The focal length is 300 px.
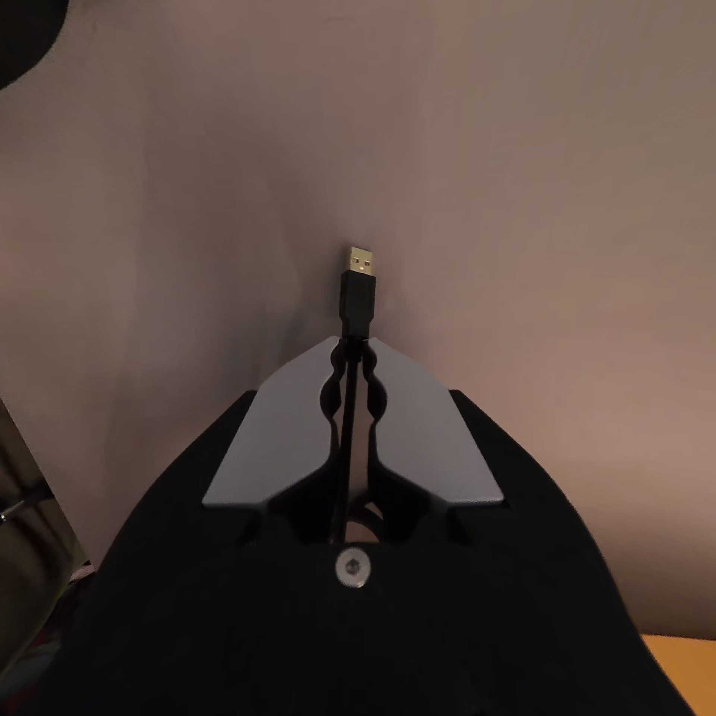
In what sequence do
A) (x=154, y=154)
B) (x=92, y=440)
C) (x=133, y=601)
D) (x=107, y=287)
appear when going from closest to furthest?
(x=133, y=601) < (x=154, y=154) < (x=107, y=287) < (x=92, y=440)

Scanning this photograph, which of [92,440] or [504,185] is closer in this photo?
[504,185]

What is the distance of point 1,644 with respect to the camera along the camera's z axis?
10.00 inches

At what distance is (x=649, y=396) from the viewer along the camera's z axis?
0.14m

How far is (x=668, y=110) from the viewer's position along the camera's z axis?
0.12 m

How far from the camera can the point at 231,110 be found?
145mm

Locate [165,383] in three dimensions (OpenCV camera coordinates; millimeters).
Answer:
(-123, 17, 193)

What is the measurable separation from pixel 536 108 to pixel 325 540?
7.65 inches

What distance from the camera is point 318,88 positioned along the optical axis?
0.14m

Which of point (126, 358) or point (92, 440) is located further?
point (92, 440)

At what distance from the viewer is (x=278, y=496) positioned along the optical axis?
0.07 m

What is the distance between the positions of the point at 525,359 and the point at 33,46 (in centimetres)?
28.9

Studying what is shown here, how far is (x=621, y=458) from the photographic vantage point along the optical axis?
15.2 cm

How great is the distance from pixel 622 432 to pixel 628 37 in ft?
0.54

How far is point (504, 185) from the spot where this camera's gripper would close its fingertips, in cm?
9.6

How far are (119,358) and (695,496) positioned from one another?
0.33 metres

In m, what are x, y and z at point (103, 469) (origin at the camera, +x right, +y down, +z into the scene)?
(-0.188, 0.082, 0.222)

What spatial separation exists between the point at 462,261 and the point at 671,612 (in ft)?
0.74

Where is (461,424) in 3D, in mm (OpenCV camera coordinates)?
(29, 19, 83)

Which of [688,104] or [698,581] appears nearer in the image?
[688,104]

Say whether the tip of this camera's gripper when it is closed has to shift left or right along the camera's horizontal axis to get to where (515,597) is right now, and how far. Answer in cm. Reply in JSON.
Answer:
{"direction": "right", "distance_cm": 2.6}

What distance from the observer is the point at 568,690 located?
3.8 cm

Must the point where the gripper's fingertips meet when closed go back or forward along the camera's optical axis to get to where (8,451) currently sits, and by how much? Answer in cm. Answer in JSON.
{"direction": "forward", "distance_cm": 12.0}

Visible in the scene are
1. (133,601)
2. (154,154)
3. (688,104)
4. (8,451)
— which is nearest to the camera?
(133,601)

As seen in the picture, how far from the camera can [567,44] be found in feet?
0.38

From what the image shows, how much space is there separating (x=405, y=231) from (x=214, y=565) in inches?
5.58

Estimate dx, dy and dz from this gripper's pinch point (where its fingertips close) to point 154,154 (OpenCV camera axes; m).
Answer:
(-0.105, -0.100, 0.012)
